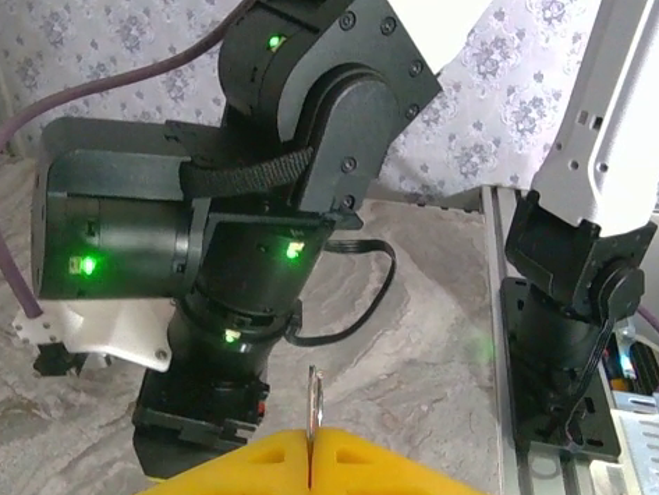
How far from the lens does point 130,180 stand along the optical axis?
0.637ft

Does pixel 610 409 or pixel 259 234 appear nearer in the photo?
pixel 259 234

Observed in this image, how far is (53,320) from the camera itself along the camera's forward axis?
0.871 feet

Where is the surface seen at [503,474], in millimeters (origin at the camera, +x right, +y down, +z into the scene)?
(118, 154, 373)

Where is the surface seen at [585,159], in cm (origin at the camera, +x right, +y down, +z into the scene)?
(15.5, -5.3, 33.9)

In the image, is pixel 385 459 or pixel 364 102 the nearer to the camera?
pixel 385 459

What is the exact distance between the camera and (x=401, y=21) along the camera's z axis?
20.4cm

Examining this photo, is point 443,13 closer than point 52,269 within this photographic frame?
No

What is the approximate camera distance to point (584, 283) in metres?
0.370

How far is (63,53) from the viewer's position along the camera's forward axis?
2.470 feet

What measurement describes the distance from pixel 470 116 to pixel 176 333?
53.7 cm

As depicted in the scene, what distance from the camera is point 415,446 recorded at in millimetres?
387

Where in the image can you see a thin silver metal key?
[311,403]

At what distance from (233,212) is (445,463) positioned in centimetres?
25.8

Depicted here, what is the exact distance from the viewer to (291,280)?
0.243 meters

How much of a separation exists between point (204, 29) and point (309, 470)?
2.360ft

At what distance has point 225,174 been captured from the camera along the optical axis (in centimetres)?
20.1

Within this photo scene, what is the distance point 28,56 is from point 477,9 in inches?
29.74
